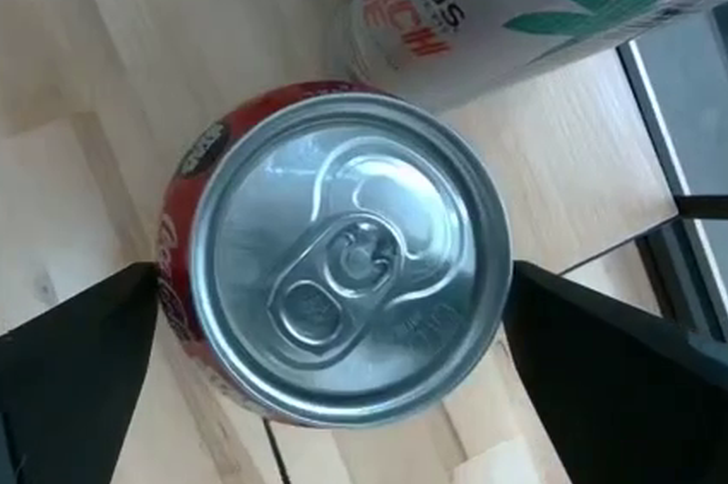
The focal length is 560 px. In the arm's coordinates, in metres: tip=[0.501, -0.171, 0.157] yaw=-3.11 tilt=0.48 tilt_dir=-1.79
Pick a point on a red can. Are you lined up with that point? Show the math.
Red can: pixel (333, 277)
Going straight down, the gripper lands at: (340, 290)
Gap right in the picture: about -0.006 m
Gap up in the picture: about 0.003 m
Picture right, in the arm's axes = (cos(yaw), sin(yaw)) = (cos(-3.11), sin(-3.11)) = (-1.000, -0.032)
Picture up, in the arm's axes = (-sin(yaw), cos(yaw)) = (0.032, -1.000)
Move = gap right * picture right + gap up * picture up = -0.006 * (-1.000, -0.032) + 0.003 * (0.032, -1.000) = (0.006, -0.003) m
Target = tip + move = (0.501, -0.171) + (0.006, -0.003) = (0.507, -0.174) m
Length of the move = sqrt(0.006^2 + (-0.003)^2) = 0.007 m
Lined up (within 0.02 m)? 0.007 < 0.02, so yes
